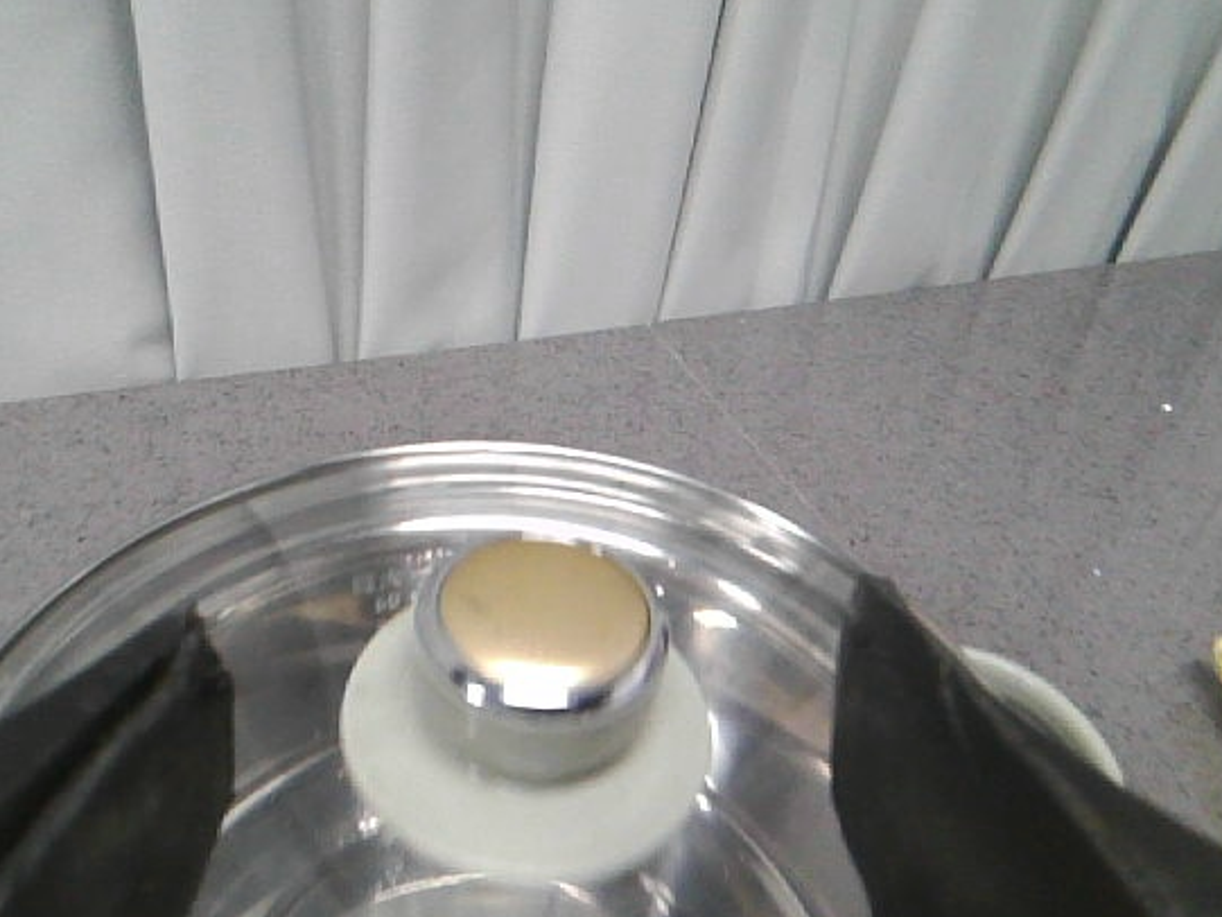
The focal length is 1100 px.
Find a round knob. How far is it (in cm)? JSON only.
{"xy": [543, 633], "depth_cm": 18.9}
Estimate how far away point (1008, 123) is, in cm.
69.8
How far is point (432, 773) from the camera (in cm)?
19.4
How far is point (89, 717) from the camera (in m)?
0.09
